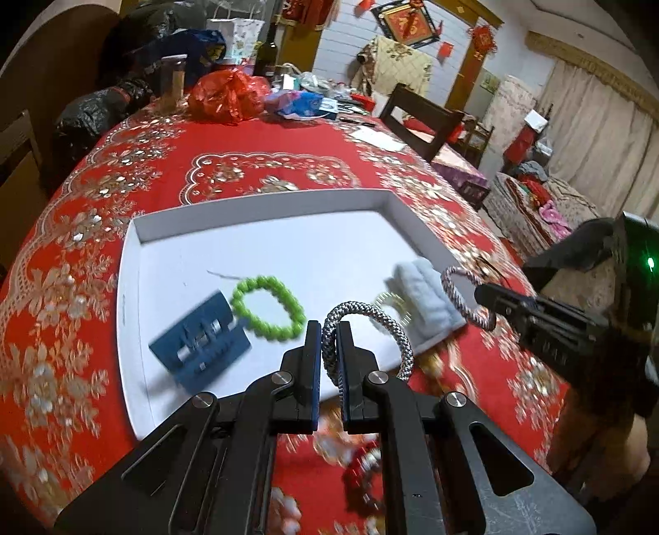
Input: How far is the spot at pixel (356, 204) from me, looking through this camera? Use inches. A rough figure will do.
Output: The z-distance from the camera to the spot at pixel (356, 204) is 13 in.
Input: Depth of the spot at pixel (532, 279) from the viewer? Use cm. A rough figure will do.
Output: From the lens, the spot at pixel (532, 279) is about 89 cm away.
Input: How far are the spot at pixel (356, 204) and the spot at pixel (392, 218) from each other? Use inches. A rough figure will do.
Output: The vector from the spot at pixel (356, 204) to the spot at pixel (392, 218) has a length of 2 in.
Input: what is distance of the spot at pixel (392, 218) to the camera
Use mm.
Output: The camera is separated from the spot at pixel (392, 218) by 356 mm.
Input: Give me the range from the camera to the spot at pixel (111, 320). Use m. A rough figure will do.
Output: The z-distance from the camera to the spot at pixel (111, 320) is 0.16 m.
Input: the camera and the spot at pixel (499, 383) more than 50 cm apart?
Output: Nope.
